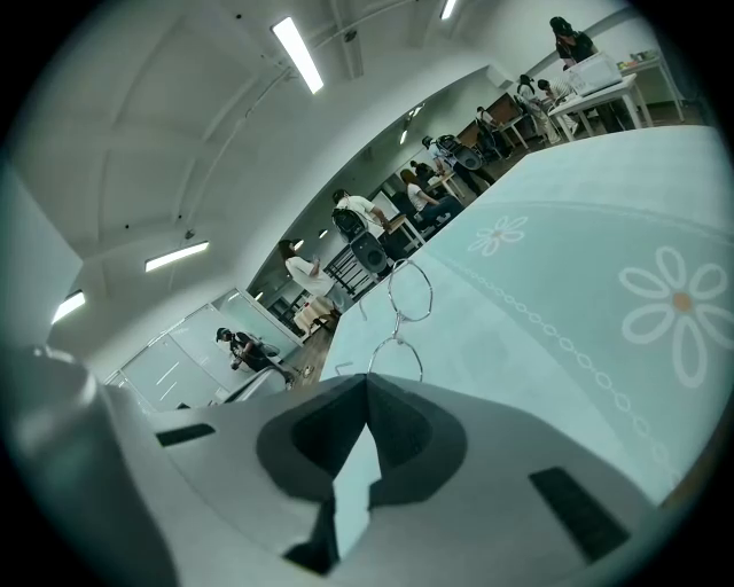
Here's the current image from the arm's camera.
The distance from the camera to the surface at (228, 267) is 12.2 ft.
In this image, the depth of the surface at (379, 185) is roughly 15.8 ft.
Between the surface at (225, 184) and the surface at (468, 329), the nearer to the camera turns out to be the surface at (468, 329).
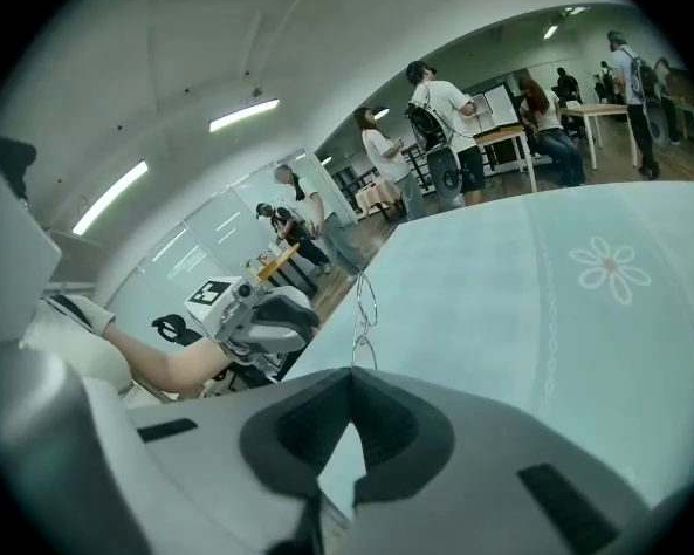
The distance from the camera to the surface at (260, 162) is 10.5 ft.
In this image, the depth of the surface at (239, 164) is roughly 9.7 ft.
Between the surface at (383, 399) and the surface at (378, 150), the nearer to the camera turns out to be the surface at (383, 399).
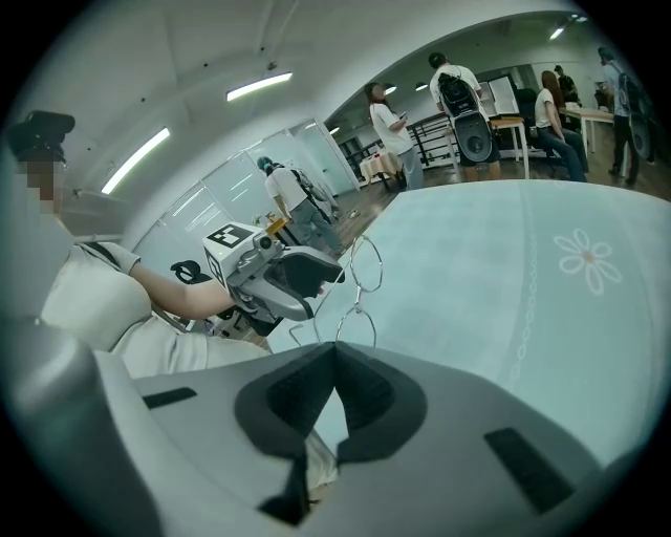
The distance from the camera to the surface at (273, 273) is 0.7 ft.
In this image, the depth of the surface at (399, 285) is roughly 1.0 ft.
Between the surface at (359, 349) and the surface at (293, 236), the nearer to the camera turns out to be the surface at (359, 349).
